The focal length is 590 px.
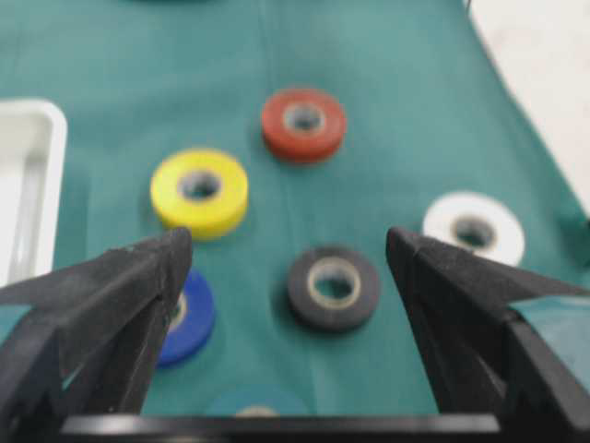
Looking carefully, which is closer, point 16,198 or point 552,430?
point 552,430

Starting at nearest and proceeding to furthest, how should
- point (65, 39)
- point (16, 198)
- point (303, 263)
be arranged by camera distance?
1. point (303, 263)
2. point (16, 198)
3. point (65, 39)

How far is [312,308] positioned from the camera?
40.4 centimetres

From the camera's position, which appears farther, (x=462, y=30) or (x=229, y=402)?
(x=462, y=30)

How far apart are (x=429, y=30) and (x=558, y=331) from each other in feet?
1.944

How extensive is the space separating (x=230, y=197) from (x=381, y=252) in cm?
12.5

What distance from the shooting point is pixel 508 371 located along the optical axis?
0.313 feet

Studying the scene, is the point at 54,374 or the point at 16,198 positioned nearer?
the point at 54,374

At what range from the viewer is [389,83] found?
57.3 centimetres

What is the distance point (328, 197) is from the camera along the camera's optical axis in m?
0.483

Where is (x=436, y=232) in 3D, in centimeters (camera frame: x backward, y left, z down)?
(-44.6, -11.4, 1.2)

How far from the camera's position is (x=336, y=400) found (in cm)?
38.3

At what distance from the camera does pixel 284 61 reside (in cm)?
58.4

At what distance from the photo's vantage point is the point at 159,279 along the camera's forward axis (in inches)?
5.28

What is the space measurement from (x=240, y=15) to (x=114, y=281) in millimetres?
563

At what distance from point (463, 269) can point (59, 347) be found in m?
0.078

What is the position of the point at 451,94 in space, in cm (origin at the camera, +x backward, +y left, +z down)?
(-56.9, -16.0, -11.9)

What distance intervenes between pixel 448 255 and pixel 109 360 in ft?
0.260

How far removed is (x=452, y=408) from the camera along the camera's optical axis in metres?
0.124

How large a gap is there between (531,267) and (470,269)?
1.206 feet

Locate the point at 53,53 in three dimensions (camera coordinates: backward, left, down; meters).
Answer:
(-0.573, 0.228, -0.159)

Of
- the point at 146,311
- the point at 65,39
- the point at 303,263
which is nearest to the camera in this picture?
the point at 146,311

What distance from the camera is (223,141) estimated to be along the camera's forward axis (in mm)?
515
